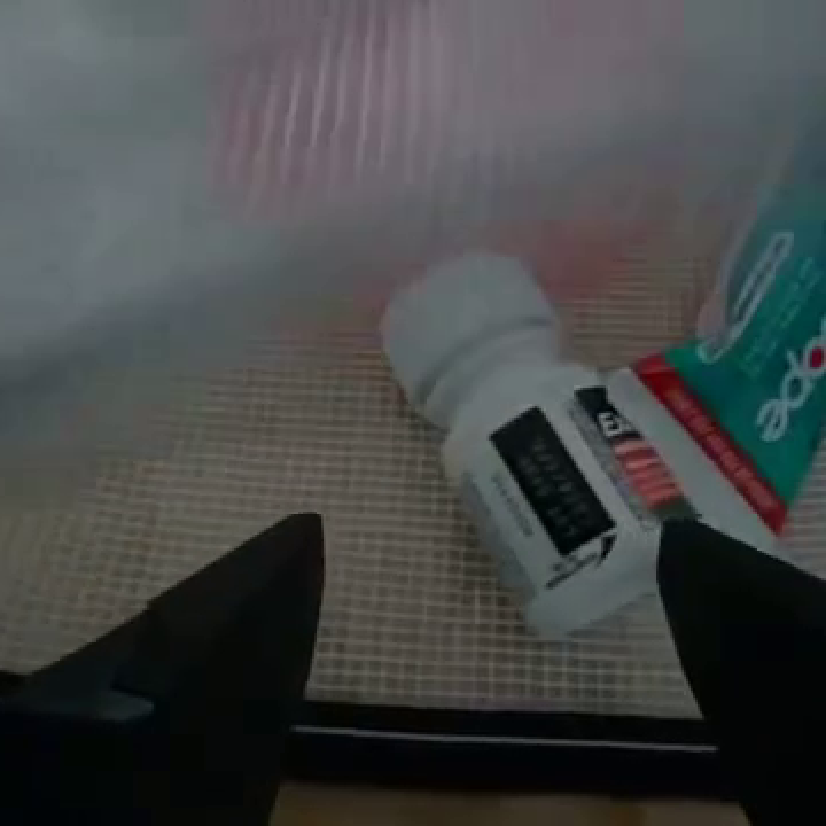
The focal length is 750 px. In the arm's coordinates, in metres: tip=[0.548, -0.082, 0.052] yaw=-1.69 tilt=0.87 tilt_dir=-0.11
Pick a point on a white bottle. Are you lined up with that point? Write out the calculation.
White bottle: at (501, 386)
Where the gripper would land, going straight down: (487, 623)
Offset right in the image ≈ 0.004 m
Offset up in the image ≈ 0.045 m
Image right, in the arm's axes = (cos(yaw), sin(yaw)) = (cos(-1.69), sin(-1.69)) = (-0.119, -0.993)
Image up, in the arm's axes = (-sin(yaw), cos(yaw)) = (0.993, -0.119)
Move = offset right × image right + offset up × image up = 0.004 × (-0.119, -0.993) + 0.045 × (0.993, -0.119) = (0.044, -0.009) m
Target = tip + move = (0.548, -0.082) + (0.044, -0.009) = (0.592, -0.091) m
Length of the move = √(0.044² + (-0.009)²) = 0.045 m
Lined up (within 0.02 m)? 0.045 ≥ 0.02, so no
